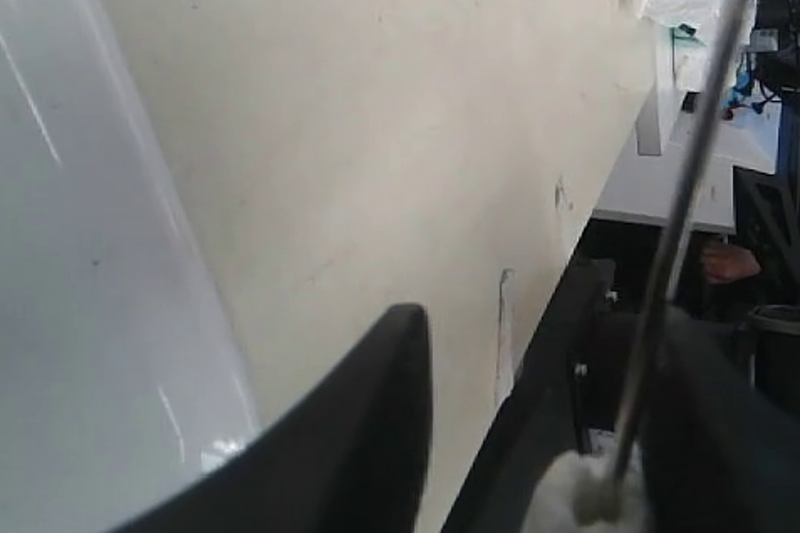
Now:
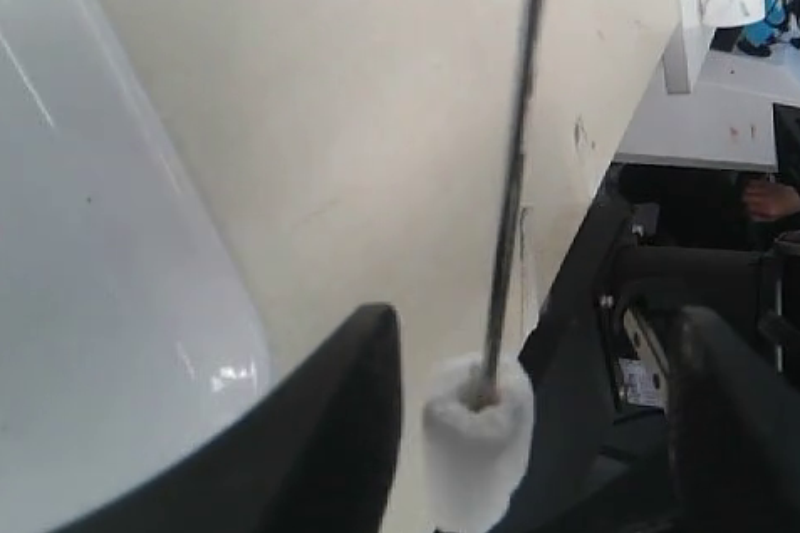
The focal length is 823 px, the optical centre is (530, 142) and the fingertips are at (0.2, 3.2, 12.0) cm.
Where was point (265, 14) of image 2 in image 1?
[278, 71]
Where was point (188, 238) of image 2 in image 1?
[189, 301]
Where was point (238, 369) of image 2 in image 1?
[227, 442]
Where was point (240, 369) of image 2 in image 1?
[229, 442]
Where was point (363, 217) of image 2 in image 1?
[354, 278]
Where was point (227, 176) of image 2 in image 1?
[229, 235]
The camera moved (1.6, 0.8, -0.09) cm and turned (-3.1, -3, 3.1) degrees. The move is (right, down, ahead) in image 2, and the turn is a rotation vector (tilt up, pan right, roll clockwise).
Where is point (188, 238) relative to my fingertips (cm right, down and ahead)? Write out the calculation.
In image 1: (189, 301)
Lens distortion: small
With the camera's turn undone = (189, 301) rotated by (3.1, 3, -3.1) degrees = (249, 269)
Parallax in x = 249 - 188 = 61 px
Pixels from centre = 249 - 530 = -281 px
Depth = (focal length * move right - pixels from centre * move ahead) / parallax = (823 * 1.6 - (-281) * (-0.09)) / 61 = (1316.8 - 25.29) / 61 = 1291.51 / 61 = 21.2 cm
Right of the camera = (x - centre x) * depth / focal length = (188 - 530) * 21.2 / 823 = -8.8 cm
Down from the camera = (y - centre y) * depth / focal length = (238 - 142) * 21.2 / 823 = 2.5 cm
From the fingertips = (right, down, depth) - fingertips = (-8.8, 2.5, 21.2) - (0.2, 3.2, 12.0) = (-9.0, -0.7, 9.2) cm
Would closing now pinch that exact spot? no
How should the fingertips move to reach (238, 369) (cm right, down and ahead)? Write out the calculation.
In image 1: (227, 442)
Lens distortion: small
With the camera's turn undone = (227, 442) rotated by (3.1, 3, -3.1) degrees = (295, 402)
Parallax in x = 295 - 238 = 57 px
Pixels from centre = 295 - 530 = -235 px
Depth = (focal length * move right - pixels from centre * move ahead) / parallax = (823 * 1.6 - (-235) * (-0.09)) / 57 = (1316.8 - 21.15) / 57 = 1295.65 / 57 = 22.7 cm
Right of the camera = (x - centre x) * depth / focal length = (238 - 530) * 22.7 / 823 = -8.1 cm
Down from the camera = (y - centre y) * depth / focal length = (369 - 142) * 22.7 / 823 = 6.3 cm
From the fingertips = (right, down, depth) - fingertips = (-8.1, 6.3, 22.7) - (0.2, 3.2, 12.0) = (-8.3, 3.1, 10.7) cm
Would closing now pinch that exact spot? no
